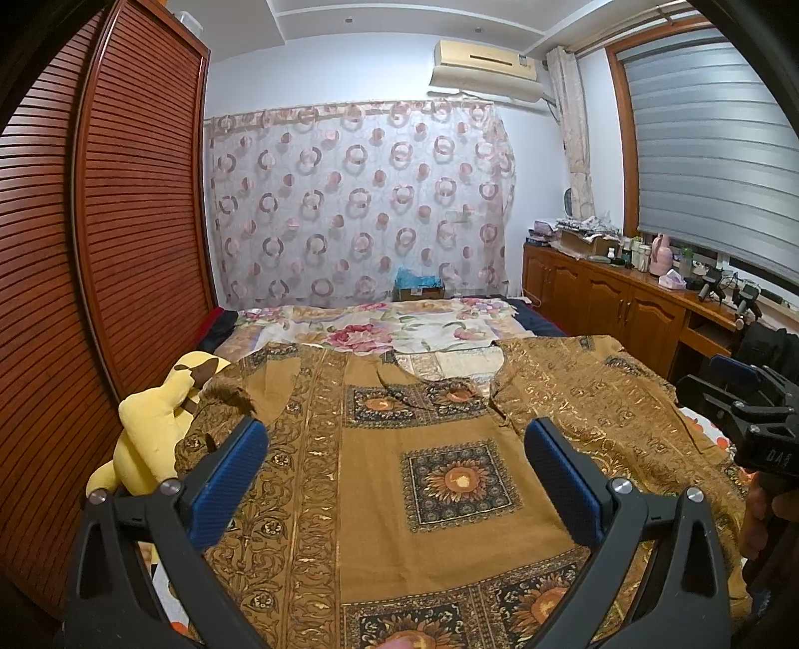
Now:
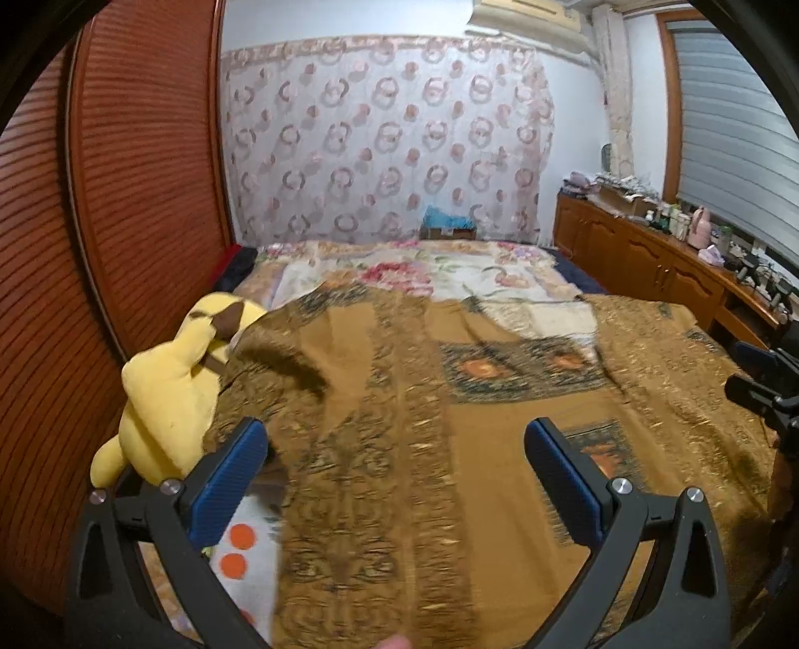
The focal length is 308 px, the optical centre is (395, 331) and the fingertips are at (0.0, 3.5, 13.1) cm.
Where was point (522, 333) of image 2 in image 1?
[426, 376]
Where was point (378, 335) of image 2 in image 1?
[299, 380]
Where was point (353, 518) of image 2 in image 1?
[260, 493]
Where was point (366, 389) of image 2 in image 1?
[282, 414]
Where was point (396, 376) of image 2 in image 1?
[306, 407]
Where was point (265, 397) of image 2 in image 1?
[217, 419]
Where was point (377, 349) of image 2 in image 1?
[296, 389]
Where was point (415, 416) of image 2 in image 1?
[315, 433]
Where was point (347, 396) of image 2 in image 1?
[267, 417]
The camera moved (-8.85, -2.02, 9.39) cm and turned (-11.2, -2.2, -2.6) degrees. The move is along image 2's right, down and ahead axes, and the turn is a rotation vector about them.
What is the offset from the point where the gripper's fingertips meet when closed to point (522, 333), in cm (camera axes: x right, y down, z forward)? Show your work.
Match in image 1: (426, 376)
Lens distortion: too large to triangulate
Depth ≈ 33.7 cm
Right of the camera ≈ 14.7 cm
Down from the camera ≈ 0.2 cm
From the fingertips = (right, down, depth) - fingertips = (14.7, 0.2, 33.7) - (0.0, 3.5, 13.1) = (14.7, -3.3, 20.6) cm
Between the fingers? no
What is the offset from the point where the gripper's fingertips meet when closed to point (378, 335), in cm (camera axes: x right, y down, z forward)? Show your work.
Match in image 1: (299, 380)
Lens distortion: too large to triangulate
Depth ≈ 27.6 cm
Right of the camera = (x - centre x) · depth / focal length = (378 - 395) · 27.6 / 308 = -1.5 cm
Down from the camera = (y - centre y) · depth / focal length = (335 - 331) · 27.6 / 308 = 0.4 cm
From the fingertips = (right, down, depth) - fingertips = (-1.5, 0.4, 27.6) - (0.0, 3.5, 13.1) = (-1.5, -3.1, 14.5) cm
Between the fingers? no
